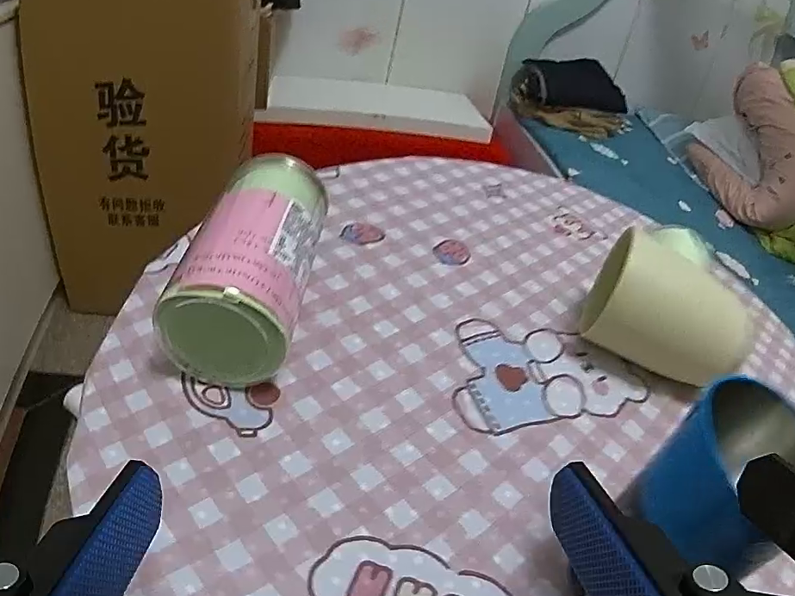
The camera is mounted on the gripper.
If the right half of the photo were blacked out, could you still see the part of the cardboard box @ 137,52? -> yes
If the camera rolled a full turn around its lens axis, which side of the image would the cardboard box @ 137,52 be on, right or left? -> left
